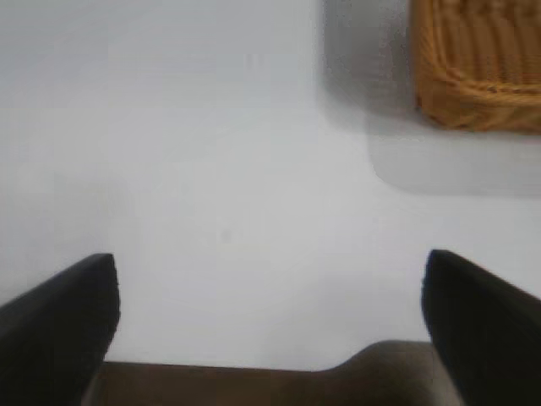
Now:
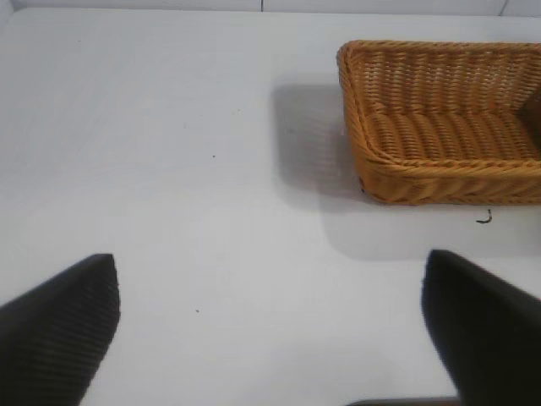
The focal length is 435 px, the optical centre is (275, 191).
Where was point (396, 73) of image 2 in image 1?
out of view
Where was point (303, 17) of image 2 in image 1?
out of view
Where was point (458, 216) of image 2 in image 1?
[525, 149]
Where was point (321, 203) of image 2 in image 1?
[368, 121]
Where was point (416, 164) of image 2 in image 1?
[493, 89]
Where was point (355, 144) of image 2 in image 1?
[421, 57]
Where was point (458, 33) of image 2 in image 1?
out of view
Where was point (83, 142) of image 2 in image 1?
[103, 27]
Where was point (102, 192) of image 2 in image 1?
[126, 89]
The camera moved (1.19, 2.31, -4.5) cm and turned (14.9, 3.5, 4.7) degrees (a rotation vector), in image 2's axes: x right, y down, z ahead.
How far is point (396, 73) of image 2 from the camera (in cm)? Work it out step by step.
Match in image 1: out of view, so can't triangulate
Depth by eye ≈ 49.8 cm
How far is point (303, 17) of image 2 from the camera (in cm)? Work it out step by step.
Match in image 1: out of view, so can't triangulate
Depth by eye ≈ 66.7 cm
